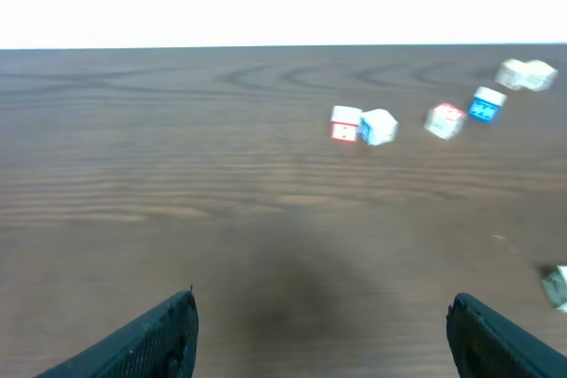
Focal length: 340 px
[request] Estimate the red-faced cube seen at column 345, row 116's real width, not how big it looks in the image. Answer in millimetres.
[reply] ~33 millimeters.
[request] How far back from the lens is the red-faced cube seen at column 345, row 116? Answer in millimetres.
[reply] ~413 millimeters.
